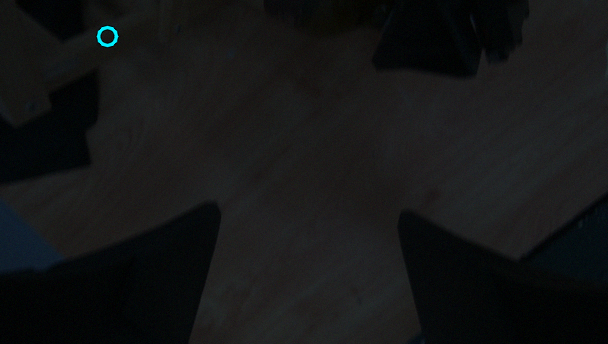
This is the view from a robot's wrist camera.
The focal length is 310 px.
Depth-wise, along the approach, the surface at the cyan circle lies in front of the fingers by 96 mm.
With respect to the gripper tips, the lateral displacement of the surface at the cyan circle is 121 mm to the left.
